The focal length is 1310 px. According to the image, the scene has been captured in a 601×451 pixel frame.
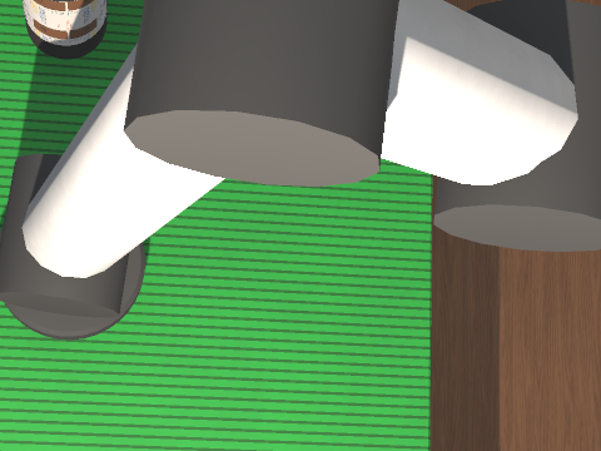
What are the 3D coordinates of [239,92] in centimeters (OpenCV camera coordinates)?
(-2.2, -4.8, 46.9)

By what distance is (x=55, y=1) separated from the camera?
108.5 cm

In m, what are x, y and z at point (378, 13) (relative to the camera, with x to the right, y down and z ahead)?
(0.030, -0.081, 0.502)

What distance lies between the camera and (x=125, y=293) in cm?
116.1

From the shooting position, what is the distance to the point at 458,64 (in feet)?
1.868

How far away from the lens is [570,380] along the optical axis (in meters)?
1.950

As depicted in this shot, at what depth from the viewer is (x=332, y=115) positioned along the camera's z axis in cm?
47.9

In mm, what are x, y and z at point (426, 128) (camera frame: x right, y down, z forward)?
(55, -43, 575)

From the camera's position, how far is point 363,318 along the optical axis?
1.225 m

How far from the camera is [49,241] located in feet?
3.025

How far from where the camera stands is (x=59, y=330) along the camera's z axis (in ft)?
3.762

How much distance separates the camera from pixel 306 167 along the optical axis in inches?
20.90
